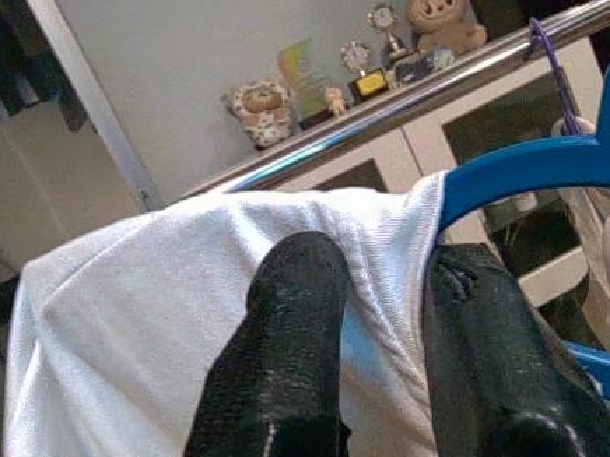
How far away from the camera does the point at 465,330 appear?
0.071m

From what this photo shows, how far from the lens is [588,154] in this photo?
0.098 meters

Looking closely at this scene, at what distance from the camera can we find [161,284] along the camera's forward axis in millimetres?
127

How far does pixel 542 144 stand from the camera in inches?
4.05

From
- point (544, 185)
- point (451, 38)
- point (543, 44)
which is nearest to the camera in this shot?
point (544, 185)

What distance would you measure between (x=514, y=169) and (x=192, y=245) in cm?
6.6

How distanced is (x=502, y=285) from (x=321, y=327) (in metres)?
0.027

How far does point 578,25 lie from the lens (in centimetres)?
42.2

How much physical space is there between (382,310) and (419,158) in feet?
2.714

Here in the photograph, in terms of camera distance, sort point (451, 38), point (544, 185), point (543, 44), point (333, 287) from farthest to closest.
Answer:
point (451, 38) → point (543, 44) → point (544, 185) → point (333, 287)

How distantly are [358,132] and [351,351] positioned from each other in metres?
0.312

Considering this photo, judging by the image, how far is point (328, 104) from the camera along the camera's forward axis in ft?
3.538

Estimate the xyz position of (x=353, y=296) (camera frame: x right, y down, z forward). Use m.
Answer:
(0.008, 0.012, 0.096)

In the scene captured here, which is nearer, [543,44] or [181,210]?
[181,210]

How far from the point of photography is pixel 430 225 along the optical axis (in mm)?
95

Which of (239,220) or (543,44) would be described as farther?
(543,44)

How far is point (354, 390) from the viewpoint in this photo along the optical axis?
0.106 metres

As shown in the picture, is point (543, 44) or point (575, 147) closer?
point (575, 147)

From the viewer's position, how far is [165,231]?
0.406 feet

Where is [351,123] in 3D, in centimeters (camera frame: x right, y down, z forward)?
(3.3, -7.3, 39.4)

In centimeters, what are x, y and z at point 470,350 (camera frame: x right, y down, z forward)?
(2.0, 1.5, 6.8)

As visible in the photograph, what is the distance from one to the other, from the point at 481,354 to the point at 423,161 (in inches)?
33.66

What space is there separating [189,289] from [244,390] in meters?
0.061
